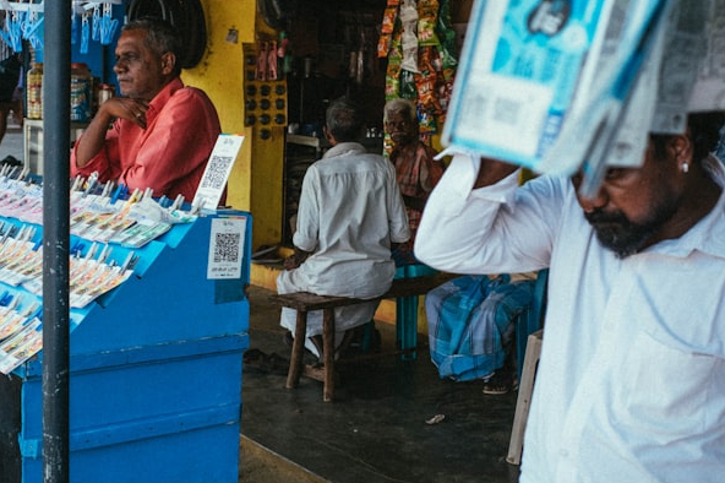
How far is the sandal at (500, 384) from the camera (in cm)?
566.0
